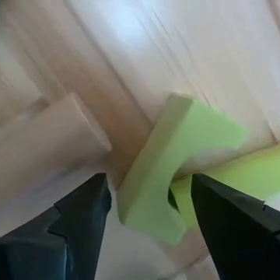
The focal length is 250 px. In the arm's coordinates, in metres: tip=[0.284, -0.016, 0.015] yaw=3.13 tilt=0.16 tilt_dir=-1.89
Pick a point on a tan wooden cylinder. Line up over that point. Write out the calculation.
Tan wooden cylinder: at (32, 168)
Spot straight below the gripper: (155, 184)
Offset right in the image ≈ -0.050 m
Offset up in the image ≈ 0.008 m
Image right, in the arm's axes = (cos(yaw), sin(yaw)) = (cos(3.13), sin(3.13)) = (-1.000, 0.012)
Image up, in the arm's axes = (-sin(yaw), cos(yaw)) = (-0.012, -1.000)
Move = offset right × image right + offset up × image up = -0.050 × (-1.000, 0.012) + 0.008 × (-0.012, -1.000) = (0.050, -0.009) m
New position = tip + move = (0.284, -0.016) + (0.050, -0.009) = (0.334, -0.025) m
Distance to move = √(0.050² + (-0.009)²) = 0.051 m
Lined up before the move (within 0.02 m)? 0.051 ≥ 0.02, so no
